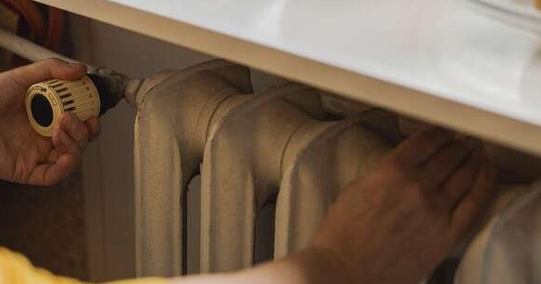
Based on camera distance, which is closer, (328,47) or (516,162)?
(328,47)

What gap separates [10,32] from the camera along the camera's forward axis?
3.32ft

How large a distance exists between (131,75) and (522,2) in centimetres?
61

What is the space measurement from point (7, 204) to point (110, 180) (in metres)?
0.14

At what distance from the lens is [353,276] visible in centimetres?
60

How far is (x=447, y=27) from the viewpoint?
648 mm

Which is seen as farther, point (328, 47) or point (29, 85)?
point (29, 85)

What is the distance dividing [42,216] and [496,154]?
2.29 feet

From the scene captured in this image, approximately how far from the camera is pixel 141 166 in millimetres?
852

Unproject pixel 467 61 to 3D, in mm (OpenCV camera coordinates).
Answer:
(125, -51, 588)

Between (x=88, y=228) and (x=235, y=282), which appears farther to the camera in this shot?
(x=88, y=228)

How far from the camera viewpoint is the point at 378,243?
60 cm

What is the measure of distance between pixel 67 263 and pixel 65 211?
0.09 meters

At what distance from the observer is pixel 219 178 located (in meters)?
0.78

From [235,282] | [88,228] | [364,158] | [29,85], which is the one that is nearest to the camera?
[235,282]

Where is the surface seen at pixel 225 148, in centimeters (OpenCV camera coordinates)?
(-4, 1, 76)

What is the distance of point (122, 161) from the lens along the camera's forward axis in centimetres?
122

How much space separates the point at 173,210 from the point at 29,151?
0.17 m

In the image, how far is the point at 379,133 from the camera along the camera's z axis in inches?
29.6

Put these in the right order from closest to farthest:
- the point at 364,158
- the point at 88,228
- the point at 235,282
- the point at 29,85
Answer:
the point at 235,282 → the point at 364,158 → the point at 29,85 → the point at 88,228

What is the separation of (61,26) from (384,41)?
21.1 inches

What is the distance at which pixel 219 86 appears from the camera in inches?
33.2

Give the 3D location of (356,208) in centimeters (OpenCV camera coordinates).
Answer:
(6, 4, 61)
